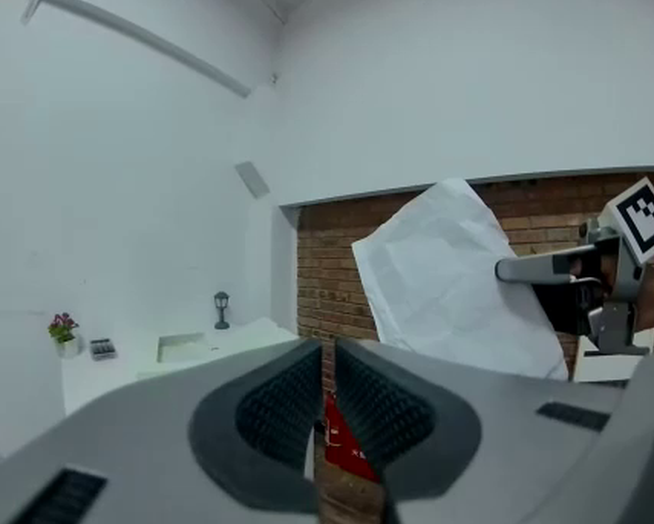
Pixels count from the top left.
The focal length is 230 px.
Q: I'm trying to tell which is farther from the camera, the point at <294, 215> or the paper at <451, 284>.
A: point at <294, 215>
Q: Order the point at <244, 285> and the point at <202, 183> by distance to the camera: which is closest?
A: point at <202, 183>
Q: Which one is closer to the lens, the point at <451, 155> or the point at <327, 161>, in this image?
A: point at <451, 155>
Q: Which would the camera see as farther away: the point at <230, 316> or the point at <409, 360>?
A: point at <230, 316>
Q: what's the real distance the paper at <451, 284> to the point at <244, 285>
I need it in m. Just the number.
A: 1.222
Q: I want to know how far the point at <294, 215> is from the point at <202, 183>. I need it in m. Just the number.
A: 0.588
